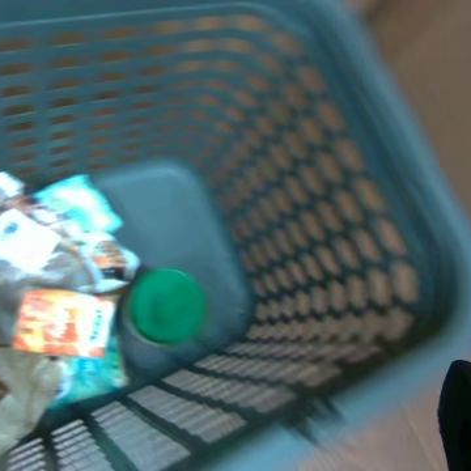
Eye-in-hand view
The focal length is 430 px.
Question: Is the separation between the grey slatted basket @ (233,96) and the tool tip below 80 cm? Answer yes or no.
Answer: yes

